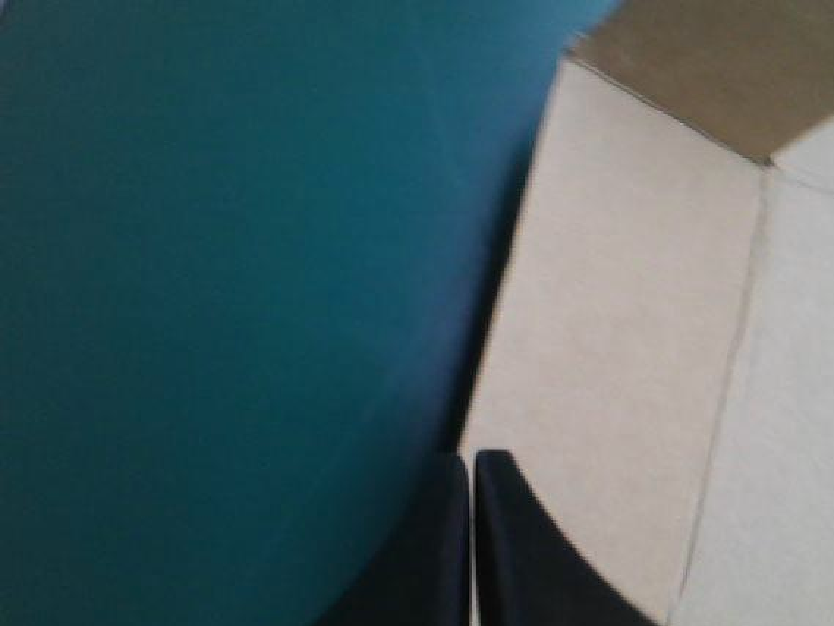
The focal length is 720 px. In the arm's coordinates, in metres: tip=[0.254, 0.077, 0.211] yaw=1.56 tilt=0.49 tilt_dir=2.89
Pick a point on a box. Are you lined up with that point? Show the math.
Box: pixel (733, 368)
Going straight down, the gripper lands at: (418, 445)
Offset right in the image ≈ 0.120 m
Offset up in the image ≈ 0.026 m
Image right, in the arm's axes = (cos(yaw), sin(yaw)) = (cos(1.56), sin(1.56)) = (0.011, 1.000)
Image up, in the arm's axes = (-sin(yaw), cos(yaw)) = (-1.000, 0.011)
Move = offset right × image right + offset up × image up = 0.120 × (0.011, 1.000) + 0.026 × (-1.000, 0.011) = (-0.025, 0.120) m
New position = tip + move = (0.254, 0.077) + (-0.025, 0.120) = (0.229, 0.197) m
Length of the move = √((-0.025)² + 0.120²) = 0.123 m
Lined up (within 0.02 m)? 0.123 ≥ 0.02, so no
